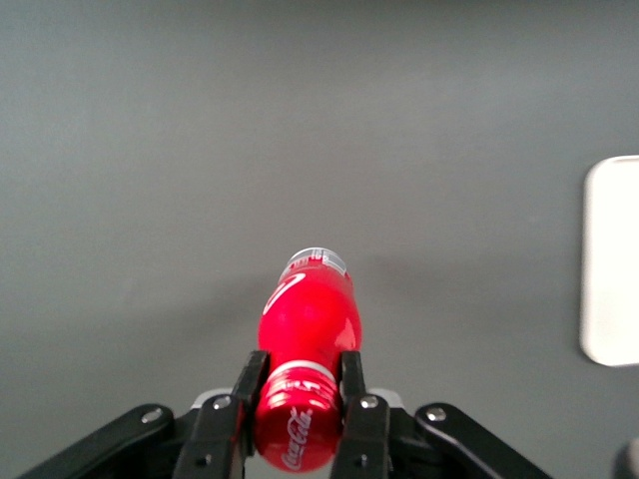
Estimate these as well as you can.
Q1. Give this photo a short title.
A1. Red Coca-Cola bottle between gripper fingers

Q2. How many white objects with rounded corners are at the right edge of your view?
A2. Just one

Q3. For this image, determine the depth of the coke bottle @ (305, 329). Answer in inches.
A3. The coke bottle @ (305, 329) sits about 6.1 inches away.

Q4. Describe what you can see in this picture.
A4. My black gripper fingers are around a red Coca-Cola bottle above a plain grey surface, with part of a white, round-cornered object at the right edge.

